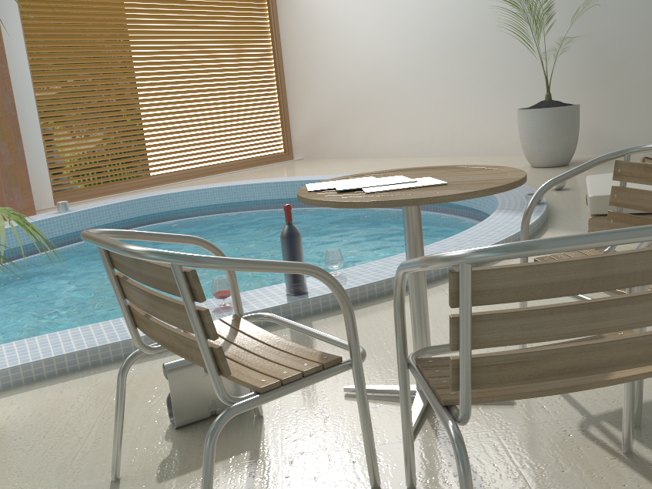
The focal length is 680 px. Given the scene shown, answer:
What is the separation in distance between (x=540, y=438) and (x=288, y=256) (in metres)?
1.61

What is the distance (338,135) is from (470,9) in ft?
9.44

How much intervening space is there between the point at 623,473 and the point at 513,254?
92 cm

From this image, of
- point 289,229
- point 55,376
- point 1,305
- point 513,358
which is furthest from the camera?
point 1,305

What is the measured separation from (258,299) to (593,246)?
7.53ft

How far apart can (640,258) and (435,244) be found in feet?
9.12

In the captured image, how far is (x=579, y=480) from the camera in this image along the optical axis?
171 centimetres

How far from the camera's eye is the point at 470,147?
913 centimetres

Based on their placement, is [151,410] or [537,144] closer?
[151,410]

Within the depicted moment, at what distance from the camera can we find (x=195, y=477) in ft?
6.31

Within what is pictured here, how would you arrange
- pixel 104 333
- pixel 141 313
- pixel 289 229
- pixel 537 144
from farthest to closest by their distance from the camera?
pixel 537 144
pixel 289 229
pixel 104 333
pixel 141 313

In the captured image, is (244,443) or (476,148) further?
(476,148)

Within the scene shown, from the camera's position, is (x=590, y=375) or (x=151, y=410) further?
(x=151, y=410)

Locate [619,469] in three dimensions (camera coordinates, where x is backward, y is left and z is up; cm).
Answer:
(-174, -75, -57)

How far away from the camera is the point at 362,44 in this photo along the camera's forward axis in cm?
992

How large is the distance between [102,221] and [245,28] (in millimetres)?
4760

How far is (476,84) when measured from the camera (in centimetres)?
887

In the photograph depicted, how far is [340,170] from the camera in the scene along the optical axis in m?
9.08

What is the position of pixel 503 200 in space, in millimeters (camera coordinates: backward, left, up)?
(-5211, -1367, 337)

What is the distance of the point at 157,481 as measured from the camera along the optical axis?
75.5 inches

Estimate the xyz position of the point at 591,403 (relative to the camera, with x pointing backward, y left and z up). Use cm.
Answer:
(-209, -82, -49)

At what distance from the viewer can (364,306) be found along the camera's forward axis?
3.26 meters

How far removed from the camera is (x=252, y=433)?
6.99ft
